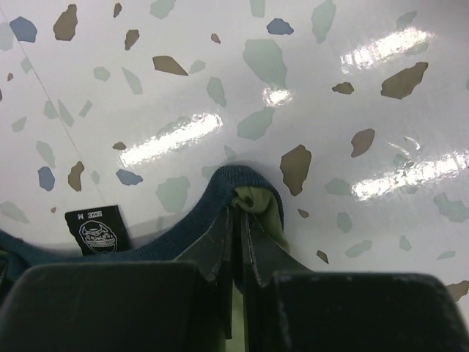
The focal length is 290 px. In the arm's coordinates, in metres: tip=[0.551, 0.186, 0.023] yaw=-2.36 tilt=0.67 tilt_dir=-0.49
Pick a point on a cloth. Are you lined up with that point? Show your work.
Cloth: at (227, 188)
Going straight down, the gripper lands at: (239, 212)
Error right in the image ≈ -0.004 m
Error up in the image ≈ 0.016 m
Image right, in the arm's axes = (cos(yaw), sin(yaw)) = (cos(-2.36), sin(-2.36)) = (-0.710, -0.704)
Image up, in the arm's axes = (-sin(yaw), cos(yaw)) = (0.704, -0.710)
Move = error right × image right + error up × image up = -0.004 × (-0.710, -0.704) + 0.016 × (0.704, -0.710) = (0.014, -0.009) m
Target = tip + move = (0.551, 0.186) + (0.014, -0.009) = (0.565, 0.177) m
Length of the move = √(0.014² + (-0.009)²) = 0.017 m
Lined up (within 0.02 m)? 0.017 < 0.02, so yes
